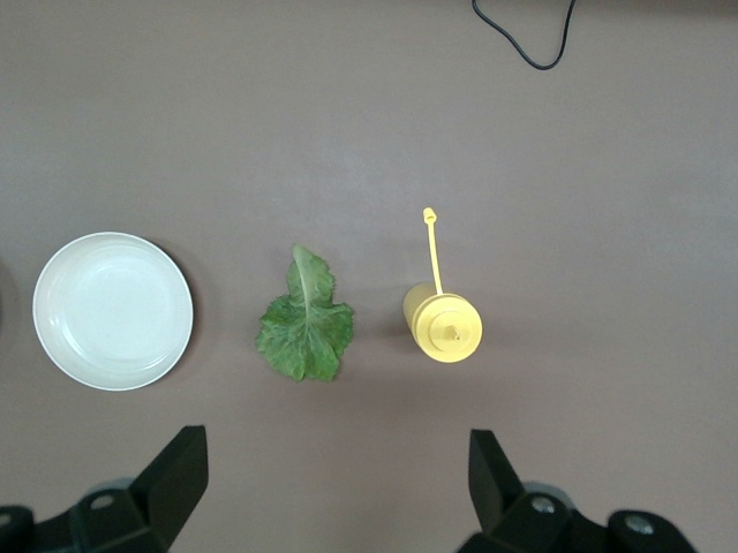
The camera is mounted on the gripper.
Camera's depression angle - 86°
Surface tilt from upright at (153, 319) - 89°
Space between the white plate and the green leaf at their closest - 8.0 cm
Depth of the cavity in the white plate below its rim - 1.7 cm
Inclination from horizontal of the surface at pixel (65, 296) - 19°
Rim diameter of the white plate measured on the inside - 18.5 cm
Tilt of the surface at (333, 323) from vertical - 69°
